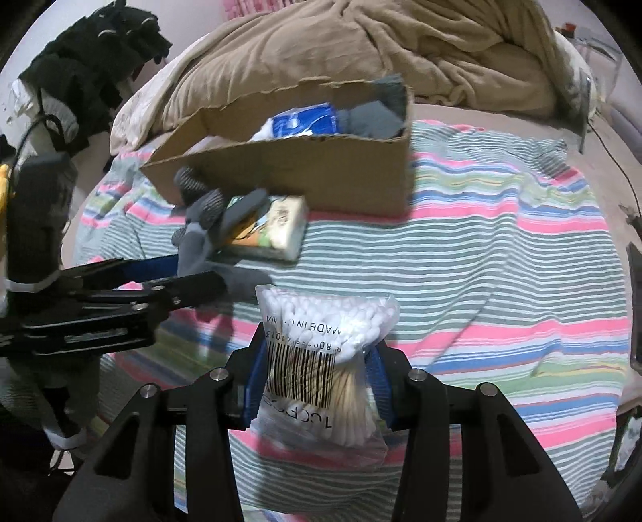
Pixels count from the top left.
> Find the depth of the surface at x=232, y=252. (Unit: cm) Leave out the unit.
17.7
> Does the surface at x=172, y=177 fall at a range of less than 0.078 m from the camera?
no
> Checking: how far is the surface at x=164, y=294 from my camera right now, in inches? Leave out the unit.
4.7
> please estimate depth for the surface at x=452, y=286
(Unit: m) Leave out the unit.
0.132
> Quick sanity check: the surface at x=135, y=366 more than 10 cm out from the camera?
yes
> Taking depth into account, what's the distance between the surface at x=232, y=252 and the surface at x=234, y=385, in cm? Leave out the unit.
12.1
